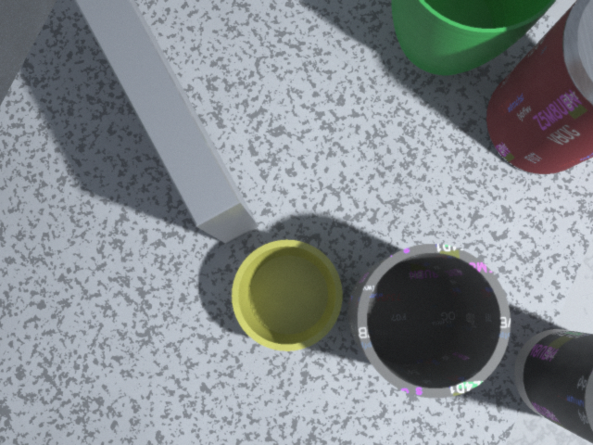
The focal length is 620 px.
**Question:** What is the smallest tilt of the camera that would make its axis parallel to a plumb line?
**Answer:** 6 deg

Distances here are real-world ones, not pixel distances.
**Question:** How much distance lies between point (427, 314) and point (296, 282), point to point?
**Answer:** 0.078 meters

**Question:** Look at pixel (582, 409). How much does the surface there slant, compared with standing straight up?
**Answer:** 1 deg

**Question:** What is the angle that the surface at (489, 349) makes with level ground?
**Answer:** 89 deg

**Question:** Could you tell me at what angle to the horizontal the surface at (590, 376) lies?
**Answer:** 89 deg

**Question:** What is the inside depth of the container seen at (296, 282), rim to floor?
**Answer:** 0.028 meters

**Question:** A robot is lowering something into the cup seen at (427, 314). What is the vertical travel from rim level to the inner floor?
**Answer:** 0.082 meters

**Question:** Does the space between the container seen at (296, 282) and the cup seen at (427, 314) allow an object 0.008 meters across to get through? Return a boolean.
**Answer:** false

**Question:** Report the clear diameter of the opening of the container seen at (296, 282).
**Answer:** 0.052 meters

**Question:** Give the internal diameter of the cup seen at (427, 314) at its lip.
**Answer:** 0.060 meters

